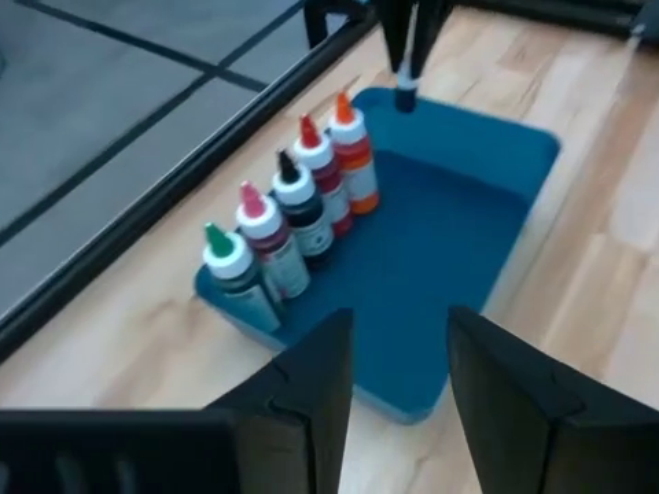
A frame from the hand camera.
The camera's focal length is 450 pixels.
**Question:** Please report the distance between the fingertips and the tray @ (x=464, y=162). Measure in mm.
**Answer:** 342

